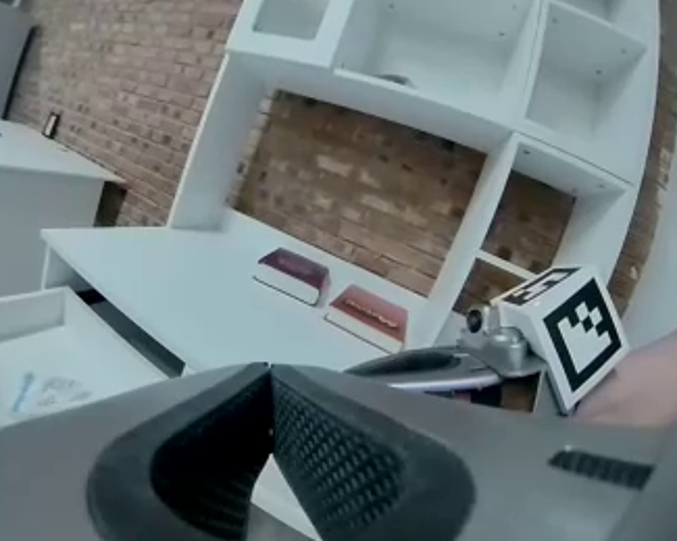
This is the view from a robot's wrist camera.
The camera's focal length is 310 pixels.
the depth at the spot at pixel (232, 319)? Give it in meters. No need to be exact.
0.51 m

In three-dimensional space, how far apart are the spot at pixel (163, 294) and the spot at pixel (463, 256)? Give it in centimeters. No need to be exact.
59 cm

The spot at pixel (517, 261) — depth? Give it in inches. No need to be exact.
35 in

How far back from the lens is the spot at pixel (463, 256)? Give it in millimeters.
673 mm

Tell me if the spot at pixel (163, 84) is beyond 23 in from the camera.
yes

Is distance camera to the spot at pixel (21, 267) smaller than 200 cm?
yes

